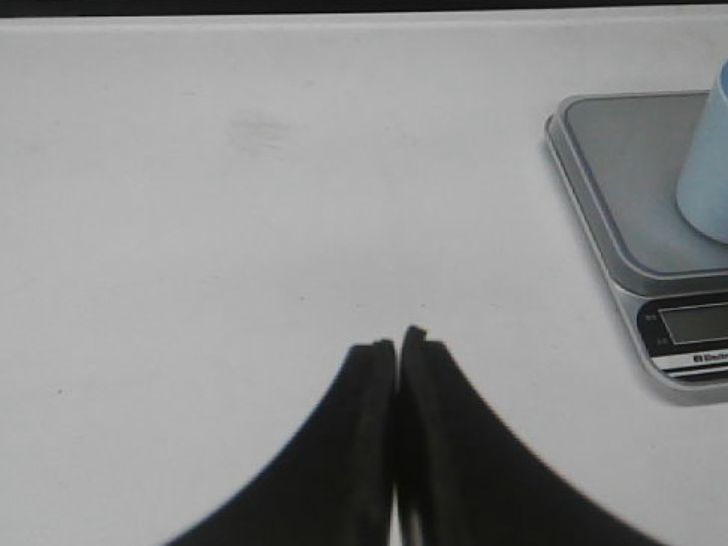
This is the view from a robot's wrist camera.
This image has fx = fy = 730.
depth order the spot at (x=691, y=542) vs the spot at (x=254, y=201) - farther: spot at (x=254, y=201)
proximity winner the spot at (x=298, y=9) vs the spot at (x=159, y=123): spot at (x=159, y=123)
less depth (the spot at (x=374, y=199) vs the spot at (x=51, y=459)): spot at (x=51, y=459)
